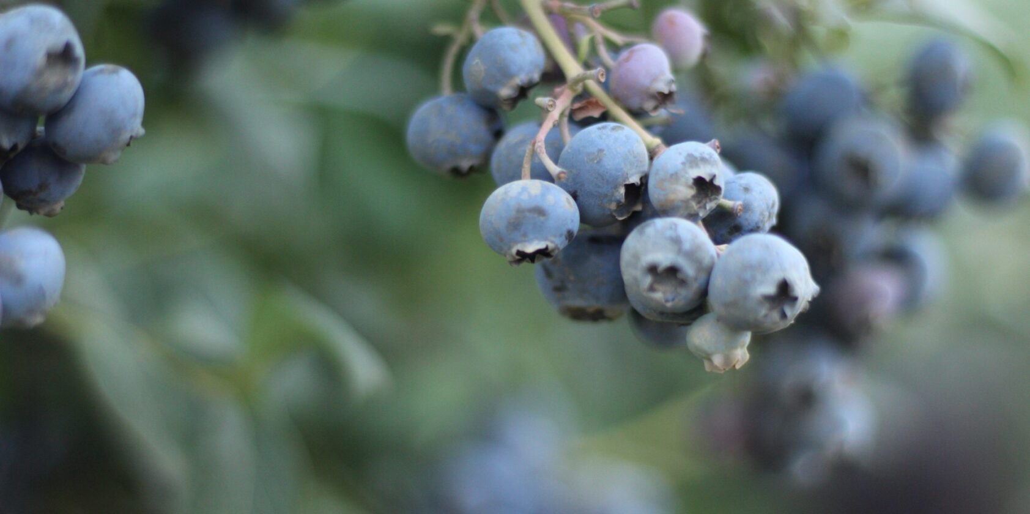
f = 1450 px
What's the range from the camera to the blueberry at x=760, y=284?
It's about 17.5 cm away.
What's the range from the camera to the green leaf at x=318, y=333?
It's about 26.9 cm away.
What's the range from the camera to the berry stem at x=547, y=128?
It's about 18.6 cm away.
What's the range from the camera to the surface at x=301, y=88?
It's about 33.4 cm away.
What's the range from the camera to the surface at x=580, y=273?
It's about 19.5 cm away.
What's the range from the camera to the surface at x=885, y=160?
It's about 24.9 cm away.
